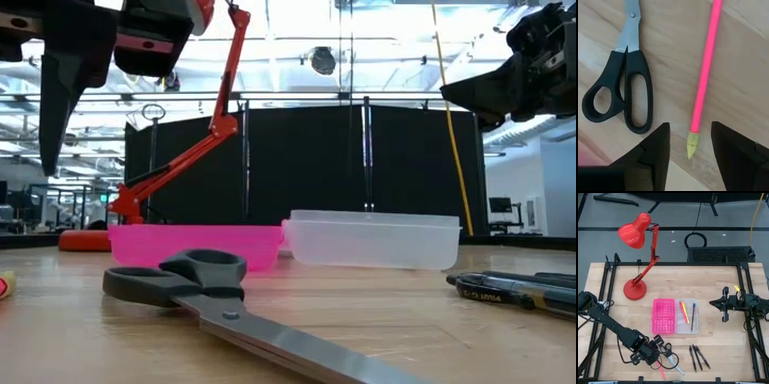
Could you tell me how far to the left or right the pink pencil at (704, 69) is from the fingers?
1.6 cm to the right
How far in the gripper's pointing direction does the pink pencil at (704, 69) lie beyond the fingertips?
5.2 cm
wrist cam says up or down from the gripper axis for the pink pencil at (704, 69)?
up
